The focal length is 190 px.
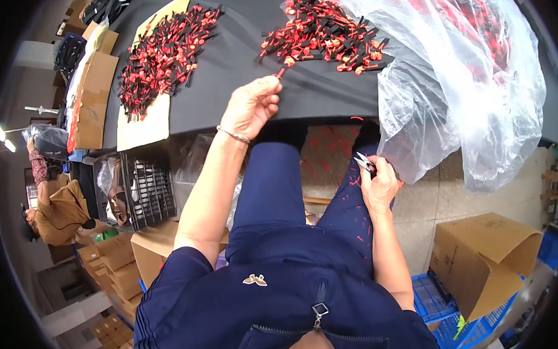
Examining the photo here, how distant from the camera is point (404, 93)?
0.239m

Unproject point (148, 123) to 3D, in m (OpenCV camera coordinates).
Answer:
(-0.365, -0.139, 0.422)

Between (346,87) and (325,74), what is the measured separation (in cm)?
4.6

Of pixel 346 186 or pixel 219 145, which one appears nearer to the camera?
pixel 219 145

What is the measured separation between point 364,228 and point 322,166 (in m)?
0.689

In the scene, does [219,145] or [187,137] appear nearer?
[219,145]

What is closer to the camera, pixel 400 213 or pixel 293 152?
pixel 293 152

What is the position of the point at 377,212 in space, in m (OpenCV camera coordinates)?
(0.206, 0.081, 0.357)

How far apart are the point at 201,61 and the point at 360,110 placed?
37.7 centimetres

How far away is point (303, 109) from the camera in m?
0.325

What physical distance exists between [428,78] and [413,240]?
107.9 centimetres

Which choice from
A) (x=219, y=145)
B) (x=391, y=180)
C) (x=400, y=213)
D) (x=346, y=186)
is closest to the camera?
(x=219, y=145)

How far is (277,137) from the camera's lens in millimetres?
507

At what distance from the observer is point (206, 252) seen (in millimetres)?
290

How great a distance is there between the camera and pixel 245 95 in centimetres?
26.6

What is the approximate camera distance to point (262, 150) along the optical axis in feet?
1.518

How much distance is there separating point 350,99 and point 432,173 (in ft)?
3.370

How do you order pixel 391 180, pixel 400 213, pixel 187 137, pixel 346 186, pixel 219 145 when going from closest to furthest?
pixel 219 145 → pixel 391 180 → pixel 346 186 → pixel 187 137 → pixel 400 213

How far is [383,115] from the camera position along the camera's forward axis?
0.271 meters

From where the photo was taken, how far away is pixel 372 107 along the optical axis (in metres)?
0.293

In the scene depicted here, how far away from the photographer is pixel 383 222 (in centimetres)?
34.8

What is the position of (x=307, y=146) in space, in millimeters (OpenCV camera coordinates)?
(159, -160, 1061)

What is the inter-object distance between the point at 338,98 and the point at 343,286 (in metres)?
0.305
